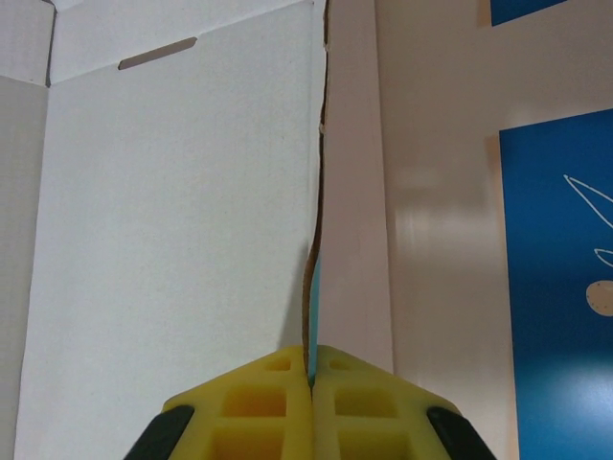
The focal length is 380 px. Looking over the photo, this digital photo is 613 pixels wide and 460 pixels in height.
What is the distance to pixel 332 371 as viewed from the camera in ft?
0.254

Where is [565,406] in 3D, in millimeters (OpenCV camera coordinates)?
(278, 188, 397)

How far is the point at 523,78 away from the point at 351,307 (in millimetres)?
323

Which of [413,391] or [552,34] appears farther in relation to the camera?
[552,34]

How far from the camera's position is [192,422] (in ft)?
0.195

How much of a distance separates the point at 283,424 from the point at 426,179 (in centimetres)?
46.7

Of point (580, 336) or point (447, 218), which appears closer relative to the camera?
point (580, 336)

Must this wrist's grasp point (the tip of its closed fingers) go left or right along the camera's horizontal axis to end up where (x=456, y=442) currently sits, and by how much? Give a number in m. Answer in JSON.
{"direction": "right", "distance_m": 0.021}

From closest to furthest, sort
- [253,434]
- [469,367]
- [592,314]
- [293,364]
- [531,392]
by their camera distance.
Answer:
[253,434] < [293,364] < [592,314] < [531,392] < [469,367]

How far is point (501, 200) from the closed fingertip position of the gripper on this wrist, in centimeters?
41.5

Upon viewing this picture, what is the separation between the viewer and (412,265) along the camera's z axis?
498 millimetres

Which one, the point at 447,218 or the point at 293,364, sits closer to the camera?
the point at 293,364

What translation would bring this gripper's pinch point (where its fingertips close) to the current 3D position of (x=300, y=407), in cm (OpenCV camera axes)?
(-0.2, -0.3, -3.0)

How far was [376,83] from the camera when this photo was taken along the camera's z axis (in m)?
0.492

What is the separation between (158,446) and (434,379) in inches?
19.35

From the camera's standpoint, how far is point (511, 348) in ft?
1.401

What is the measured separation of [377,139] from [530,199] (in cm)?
19.0

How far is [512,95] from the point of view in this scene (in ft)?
1.404

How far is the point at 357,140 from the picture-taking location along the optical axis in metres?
0.432

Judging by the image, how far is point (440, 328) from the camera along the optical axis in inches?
18.72

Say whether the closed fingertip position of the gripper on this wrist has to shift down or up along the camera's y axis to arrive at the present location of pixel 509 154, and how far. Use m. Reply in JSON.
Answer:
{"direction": "up", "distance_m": 0.120}

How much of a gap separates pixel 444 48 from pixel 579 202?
24.5 centimetres

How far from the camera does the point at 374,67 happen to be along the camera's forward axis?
18.82 inches

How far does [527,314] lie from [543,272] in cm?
5.1

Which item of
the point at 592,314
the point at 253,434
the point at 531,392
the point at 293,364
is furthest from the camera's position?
the point at 531,392

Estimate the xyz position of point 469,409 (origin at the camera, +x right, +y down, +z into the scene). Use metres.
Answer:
(0.201, 0.218, 0.454)

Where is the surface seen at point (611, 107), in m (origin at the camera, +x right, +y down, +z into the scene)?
(0.309, -0.123, 0.376)
